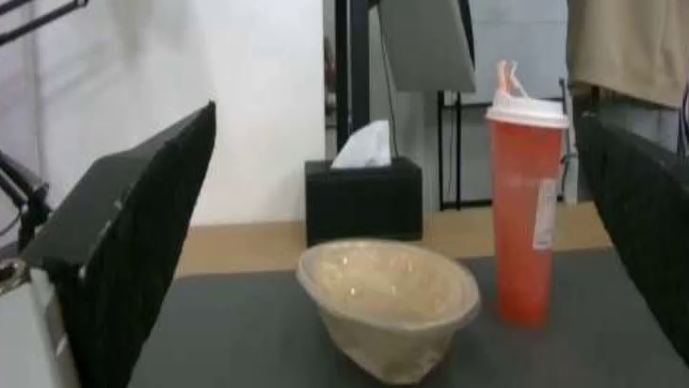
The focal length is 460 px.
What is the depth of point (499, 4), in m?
2.828
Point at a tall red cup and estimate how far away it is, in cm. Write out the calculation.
Pixel: (528, 202)
Endpoints: (492, 194), (556, 194)
Apparent size = 556 - 492 = 64 px
True size ~ 6.9 cm
Depth = focal length * true size / apparent size = 460 * 6.9 / 64 = 49.6 cm
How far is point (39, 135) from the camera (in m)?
0.836
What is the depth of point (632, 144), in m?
0.107
